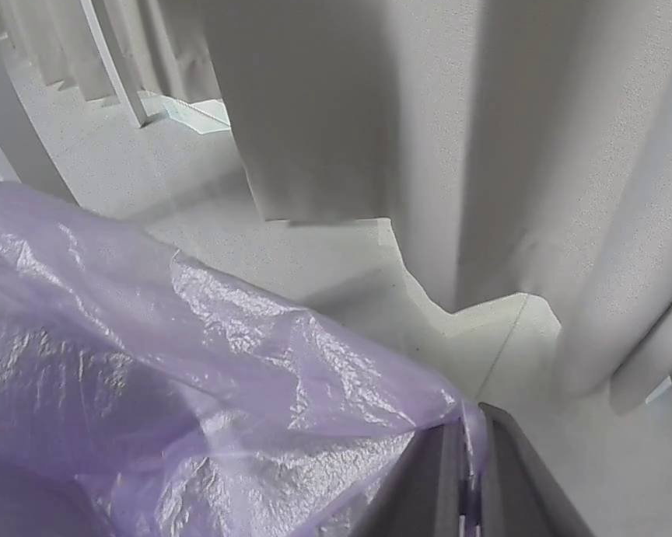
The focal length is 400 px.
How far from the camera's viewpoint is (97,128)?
2.377ft

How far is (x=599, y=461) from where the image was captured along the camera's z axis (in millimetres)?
295

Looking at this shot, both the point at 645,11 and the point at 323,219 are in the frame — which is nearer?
the point at 645,11

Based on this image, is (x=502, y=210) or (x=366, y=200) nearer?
(x=502, y=210)

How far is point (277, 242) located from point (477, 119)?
13.22 inches

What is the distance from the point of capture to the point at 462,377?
0.374 metres

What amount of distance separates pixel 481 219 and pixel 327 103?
17.7cm

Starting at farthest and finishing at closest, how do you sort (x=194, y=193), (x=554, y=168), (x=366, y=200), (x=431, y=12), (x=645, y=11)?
(x=194, y=193)
(x=366, y=200)
(x=554, y=168)
(x=431, y=12)
(x=645, y=11)

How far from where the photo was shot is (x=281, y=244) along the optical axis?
19.32 inches

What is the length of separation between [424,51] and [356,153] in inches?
7.32

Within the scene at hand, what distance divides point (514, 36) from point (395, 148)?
0.569 feet

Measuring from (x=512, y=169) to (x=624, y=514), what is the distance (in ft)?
1.015

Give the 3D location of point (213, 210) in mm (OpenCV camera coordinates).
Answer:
(-162, -72, 539)

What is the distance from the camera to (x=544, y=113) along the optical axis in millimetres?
195

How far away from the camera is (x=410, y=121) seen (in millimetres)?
257

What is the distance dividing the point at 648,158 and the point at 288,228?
0.409 metres

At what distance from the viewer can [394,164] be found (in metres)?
0.341

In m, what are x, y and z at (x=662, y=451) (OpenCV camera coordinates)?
(0.282, 0.186, 0.279)

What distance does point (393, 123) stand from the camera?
314 millimetres

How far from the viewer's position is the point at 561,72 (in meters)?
0.173

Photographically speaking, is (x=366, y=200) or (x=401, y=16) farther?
(x=366, y=200)

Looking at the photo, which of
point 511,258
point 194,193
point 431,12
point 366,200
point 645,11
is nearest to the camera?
point 645,11

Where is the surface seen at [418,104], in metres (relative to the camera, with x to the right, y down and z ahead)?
(0.048, -0.100, 0.231)
